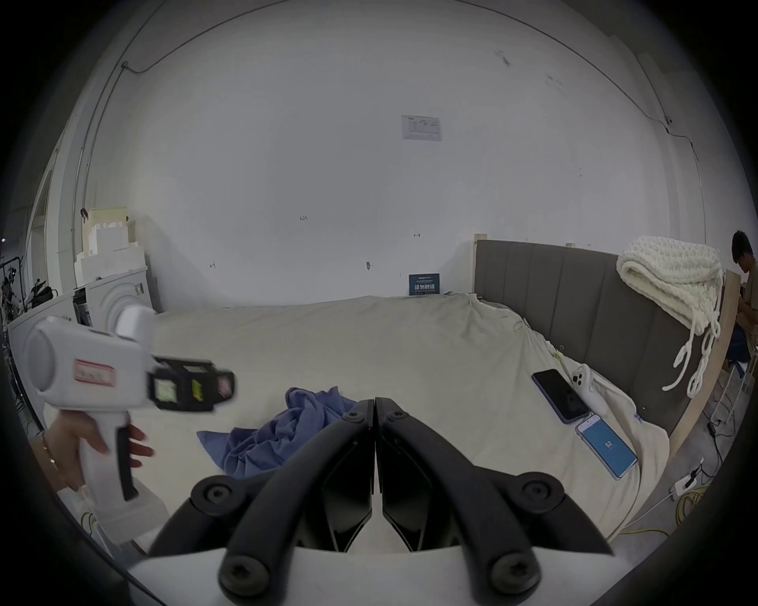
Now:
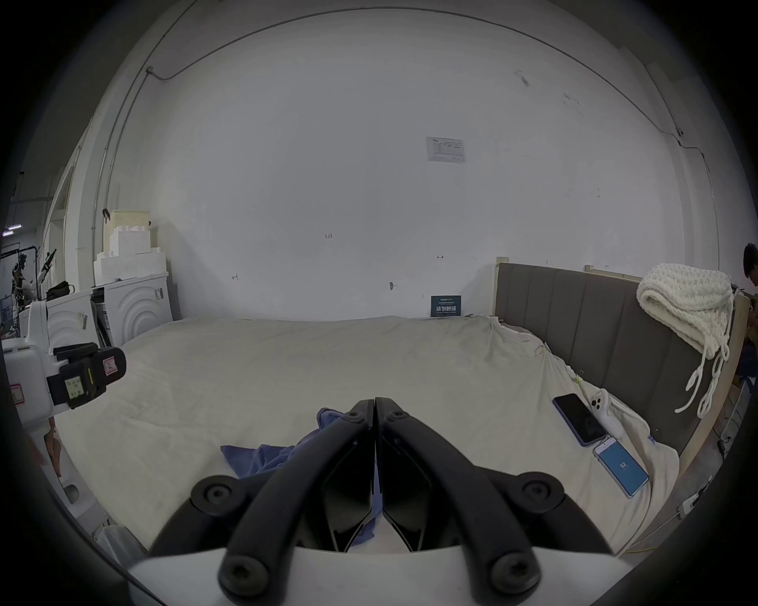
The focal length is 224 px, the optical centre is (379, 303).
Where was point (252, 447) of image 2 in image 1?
[226, 432]
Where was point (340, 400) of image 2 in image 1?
[312, 379]
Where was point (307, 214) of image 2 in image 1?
[282, 197]
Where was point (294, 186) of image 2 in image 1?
[268, 170]
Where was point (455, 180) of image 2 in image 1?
[431, 158]
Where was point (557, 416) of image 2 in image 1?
[537, 392]
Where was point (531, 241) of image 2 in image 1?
[510, 219]
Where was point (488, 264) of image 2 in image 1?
[466, 241]
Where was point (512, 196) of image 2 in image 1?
[490, 174]
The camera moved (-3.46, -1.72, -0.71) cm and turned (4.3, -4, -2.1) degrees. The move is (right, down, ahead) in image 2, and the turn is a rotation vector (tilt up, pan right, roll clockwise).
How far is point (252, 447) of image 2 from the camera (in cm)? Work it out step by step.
In image 1: (226, 432)
Lens distortion: too large to triangulate
Estimated depth ≈ 33.2 cm
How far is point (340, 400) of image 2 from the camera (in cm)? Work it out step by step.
In image 1: (312, 379)
Lens distortion: small
Corrected for the turn = (312, 379) rotated by (-4.3, 4, 2.1) degrees = (324, 394)
Disparity in x = 324 - 340 = -16 px
Pixels from centre = 324 - 379 = -55 px
Depth = (focal length · move right - pixels from centre · move ahead) / disparity = (224 · (-3.46) - (-55) · (-0.71)) / (-16) = (-775.04 - 39.05) / (-16) = -814.09 / (-16) = 50.9 cm
